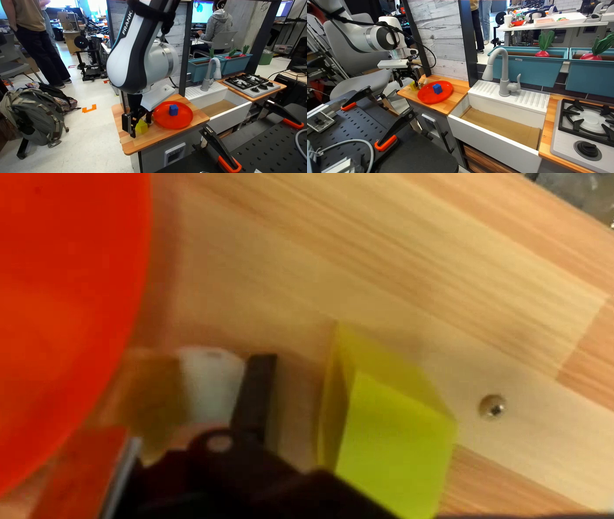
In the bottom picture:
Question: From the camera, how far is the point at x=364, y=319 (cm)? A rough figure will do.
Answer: Roughly 19 cm.

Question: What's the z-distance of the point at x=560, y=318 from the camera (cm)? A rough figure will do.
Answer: Roughly 19 cm.

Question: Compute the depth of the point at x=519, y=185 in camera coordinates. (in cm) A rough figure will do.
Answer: Roughly 18 cm.

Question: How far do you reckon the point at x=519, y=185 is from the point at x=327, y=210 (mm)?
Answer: Roughly 57 mm.

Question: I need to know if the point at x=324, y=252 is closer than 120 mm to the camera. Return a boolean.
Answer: False

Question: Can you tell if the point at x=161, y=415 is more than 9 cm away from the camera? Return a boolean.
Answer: True

